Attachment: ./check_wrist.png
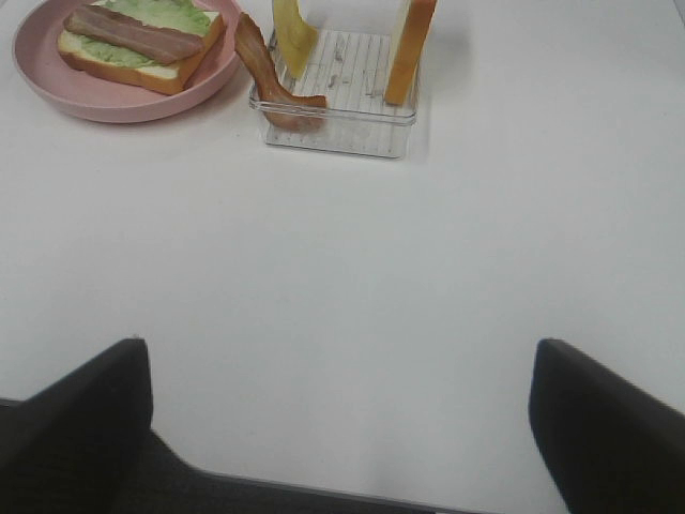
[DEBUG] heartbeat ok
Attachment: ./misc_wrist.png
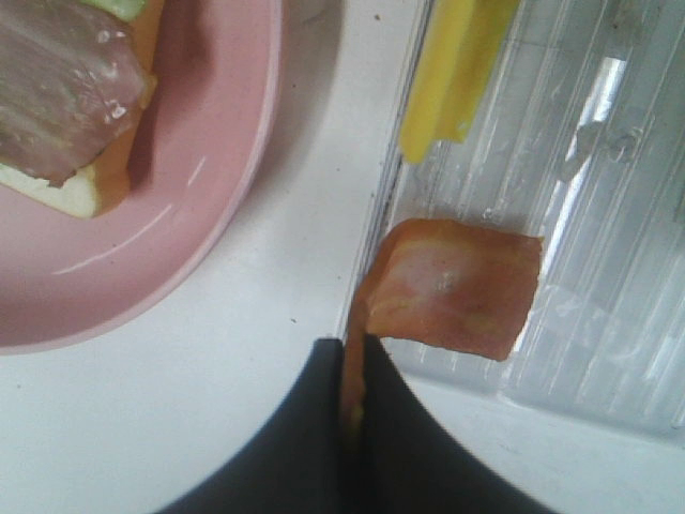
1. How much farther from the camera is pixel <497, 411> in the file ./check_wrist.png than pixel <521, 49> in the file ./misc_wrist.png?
167 mm
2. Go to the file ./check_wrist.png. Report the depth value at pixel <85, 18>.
488 mm
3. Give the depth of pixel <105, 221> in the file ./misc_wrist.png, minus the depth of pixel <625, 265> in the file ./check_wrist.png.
-206 mm
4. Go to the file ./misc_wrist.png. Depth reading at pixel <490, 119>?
163 mm
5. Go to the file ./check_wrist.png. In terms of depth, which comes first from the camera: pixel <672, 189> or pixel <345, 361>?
pixel <345, 361>
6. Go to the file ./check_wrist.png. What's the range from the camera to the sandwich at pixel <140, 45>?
468 mm
